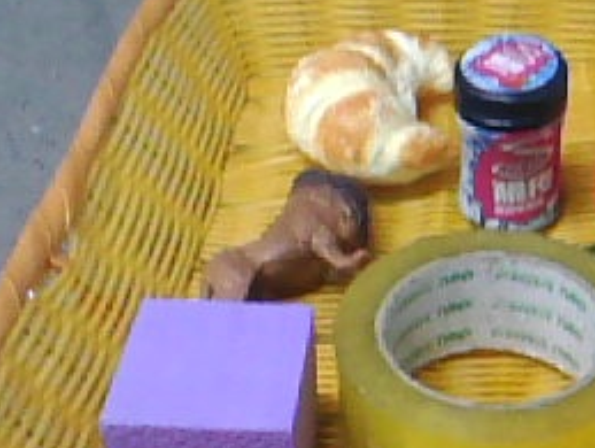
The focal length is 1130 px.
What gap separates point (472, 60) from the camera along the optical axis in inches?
18.62

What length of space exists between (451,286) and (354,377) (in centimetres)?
7.0

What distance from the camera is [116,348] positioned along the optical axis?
44.5cm

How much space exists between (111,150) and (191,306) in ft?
0.445

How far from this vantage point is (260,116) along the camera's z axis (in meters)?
0.591

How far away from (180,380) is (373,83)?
0.702 ft

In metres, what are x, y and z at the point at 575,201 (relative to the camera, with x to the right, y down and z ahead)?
(0.128, -0.011, 0.515)

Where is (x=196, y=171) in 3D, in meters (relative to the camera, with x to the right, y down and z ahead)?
(-0.047, -0.024, 0.540)

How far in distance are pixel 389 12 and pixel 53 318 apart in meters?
0.267

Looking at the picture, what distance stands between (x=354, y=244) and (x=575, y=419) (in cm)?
16.1

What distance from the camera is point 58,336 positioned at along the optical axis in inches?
16.73

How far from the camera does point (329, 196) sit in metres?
0.485

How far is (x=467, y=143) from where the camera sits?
479mm

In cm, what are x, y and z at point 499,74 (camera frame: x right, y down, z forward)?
(8.3, -6.1, 46.4)

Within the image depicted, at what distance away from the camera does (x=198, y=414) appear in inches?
13.68

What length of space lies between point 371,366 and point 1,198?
277 millimetres

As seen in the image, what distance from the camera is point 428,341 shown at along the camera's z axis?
0.430 meters

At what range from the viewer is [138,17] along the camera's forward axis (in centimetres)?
55.6
